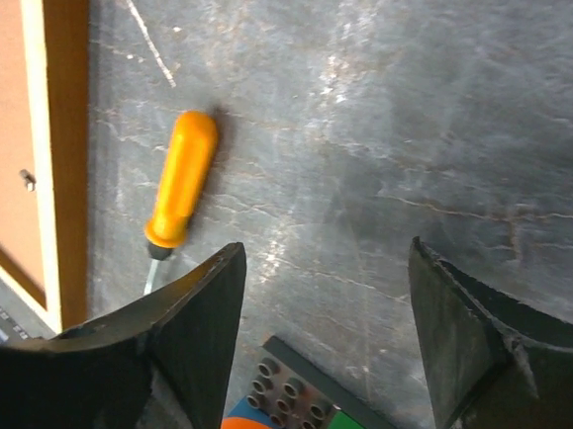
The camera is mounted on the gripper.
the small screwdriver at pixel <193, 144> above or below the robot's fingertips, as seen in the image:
above
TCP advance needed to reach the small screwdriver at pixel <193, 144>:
0.045 meters
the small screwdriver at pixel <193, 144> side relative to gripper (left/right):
left
